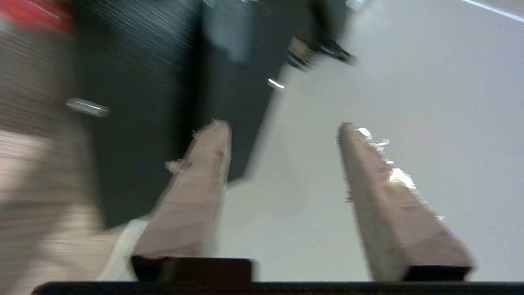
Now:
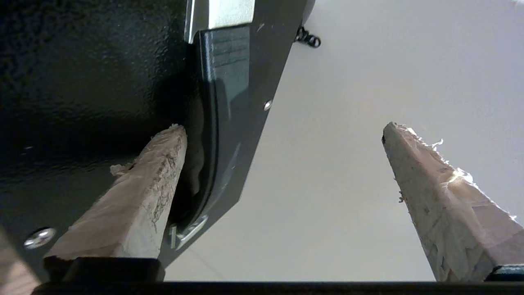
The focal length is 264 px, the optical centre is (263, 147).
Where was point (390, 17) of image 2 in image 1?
[421, 39]
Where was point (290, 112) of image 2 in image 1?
[316, 117]
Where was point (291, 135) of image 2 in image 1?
[314, 138]
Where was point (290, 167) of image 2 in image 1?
[308, 167]
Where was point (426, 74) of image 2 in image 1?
[448, 93]
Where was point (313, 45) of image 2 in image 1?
[347, 60]
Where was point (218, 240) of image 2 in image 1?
[233, 225]
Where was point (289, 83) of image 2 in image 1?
[320, 92]
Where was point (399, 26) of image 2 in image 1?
[428, 48]
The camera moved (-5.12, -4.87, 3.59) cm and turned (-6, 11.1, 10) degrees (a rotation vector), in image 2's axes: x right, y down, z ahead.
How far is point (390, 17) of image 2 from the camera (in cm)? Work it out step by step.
Same point in image 1: (421, 39)
Lens distortion: small
Without the rotation = (421, 39) rotated by (6, -11.1, -10) degrees = (342, -5)
Parallax in x = 342 − 390 = -48 px
Pixels from centre = 342 − 263 = 79 px
Depth = (focal length × move right − pixels from centre × move ahead) / parallax = (264 × (-5.12) − 79 × 3.59) / (-48) = (-1351.68 − 283.61) / (-48) = -1635.29 / (-48) = 34.1 cm
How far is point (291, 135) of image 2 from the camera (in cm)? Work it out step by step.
Same point in image 1: (314, 138)
Lens distortion: small
Without the rotation = (314, 138) rotated by (6, -11.1, -10) degrees = (258, 106)
Parallax in x = 258 − 291 = -33 px
Pixels from centre = 258 − 263 = -5 px
Depth = (focal length × move right − pixels from centre × move ahead) / parallax = (264 × (-5.12) − (-5) × 3.59) / (-33) = (-1351.68 − (-17.95)) / (-33) = -1333.73 / (-33) = 40.4 cm
